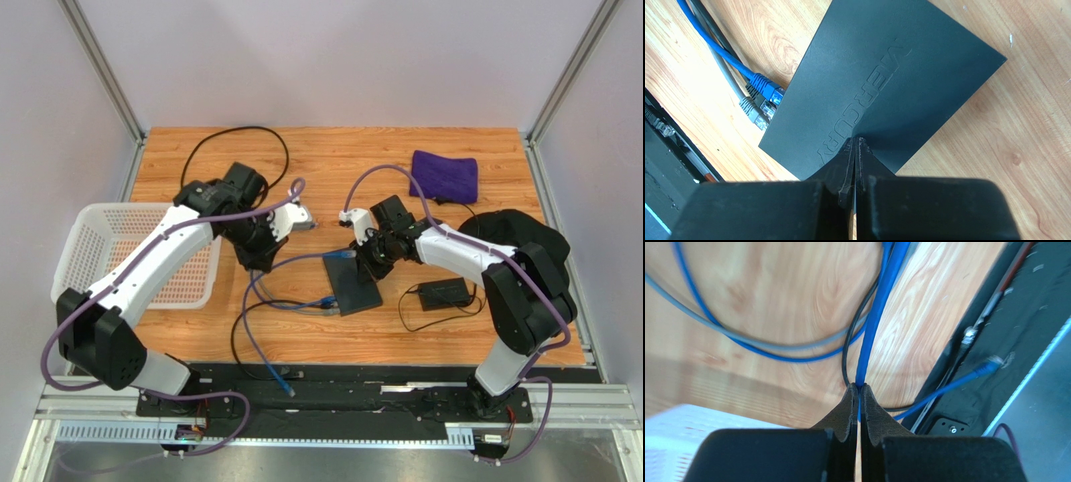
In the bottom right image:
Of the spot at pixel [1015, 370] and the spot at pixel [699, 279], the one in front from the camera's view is the spot at pixel [699, 279].
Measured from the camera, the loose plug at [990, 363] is 0.32 m away.
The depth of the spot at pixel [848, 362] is 0.30 m.
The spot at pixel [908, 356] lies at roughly 0.31 m from the camera.
